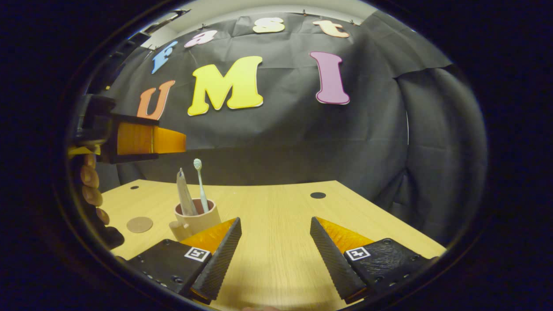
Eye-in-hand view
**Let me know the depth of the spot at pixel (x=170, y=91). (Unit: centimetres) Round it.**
51 cm

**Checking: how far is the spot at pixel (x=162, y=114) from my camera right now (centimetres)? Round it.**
52 cm

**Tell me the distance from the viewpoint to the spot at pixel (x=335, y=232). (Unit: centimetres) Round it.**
10 cm

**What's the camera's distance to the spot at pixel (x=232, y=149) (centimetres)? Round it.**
55 cm

